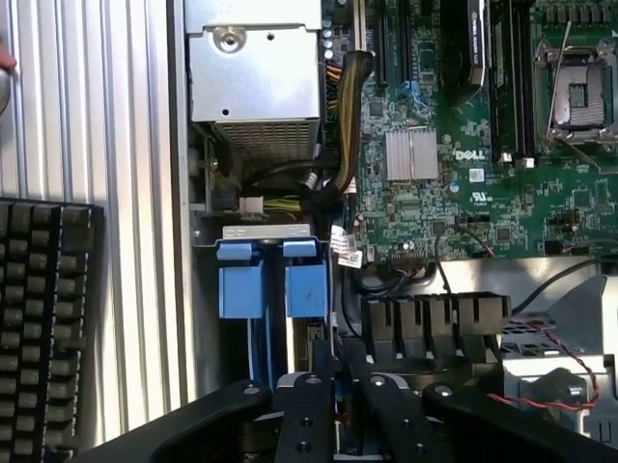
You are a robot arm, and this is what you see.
[request] hey which is further back, the spot at pixel <596, 394> or the spot at pixel <497, 228>
[reply] Probably the spot at pixel <497, 228>.
[request] What distance separates the spot at pixel <596, 394> from the black keyboard at <43, 317>?
[reply] Best guess: 39cm.
[request] For the log: distance between the spot at pixel <98, 351> and the spot at pixel <497, 228>?
[reply] approx 38cm
[request] Give me the depth of the black keyboard at <43, 317>.
[reply] The depth is 31cm.
[request] Could you estimate how far the spot at pixel <38, 422> is from the camera?
[reply] It's about 31cm away.
